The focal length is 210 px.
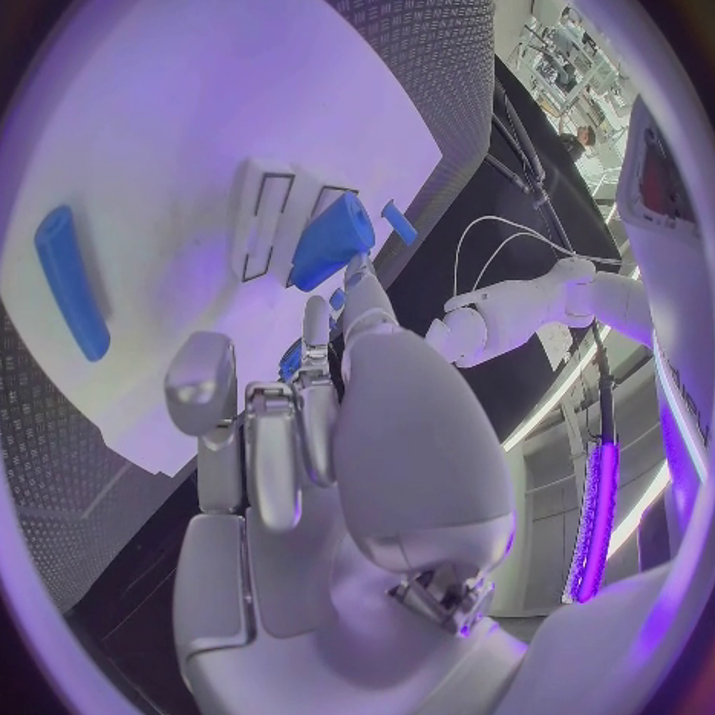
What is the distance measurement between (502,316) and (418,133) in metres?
0.285

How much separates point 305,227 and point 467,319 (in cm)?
30.1

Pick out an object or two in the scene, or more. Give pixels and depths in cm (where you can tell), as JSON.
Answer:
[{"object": "blue cylinder", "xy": [69, 280]}, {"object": "blue block", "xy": [333, 238], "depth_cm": 10.6}]

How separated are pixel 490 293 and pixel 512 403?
3.082 ft

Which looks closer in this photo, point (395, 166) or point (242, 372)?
point (395, 166)

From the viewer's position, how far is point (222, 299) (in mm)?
115

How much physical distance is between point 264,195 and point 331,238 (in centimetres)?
4.1

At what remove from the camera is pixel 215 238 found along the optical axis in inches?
3.20

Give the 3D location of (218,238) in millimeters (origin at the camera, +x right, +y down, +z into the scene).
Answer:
(-70, -48, 83)

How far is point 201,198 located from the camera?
6.2 centimetres

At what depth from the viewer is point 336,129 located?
0.293 feet

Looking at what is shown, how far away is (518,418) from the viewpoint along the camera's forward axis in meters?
0.960

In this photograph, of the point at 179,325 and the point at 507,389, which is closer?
the point at 179,325

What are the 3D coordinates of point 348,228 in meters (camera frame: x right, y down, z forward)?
(-0.005, -0.054, 0.101)

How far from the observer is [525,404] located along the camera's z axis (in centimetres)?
93.6

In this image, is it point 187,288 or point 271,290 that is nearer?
point 187,288

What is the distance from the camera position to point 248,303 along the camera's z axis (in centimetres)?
14.2

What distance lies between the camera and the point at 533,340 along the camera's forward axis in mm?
875
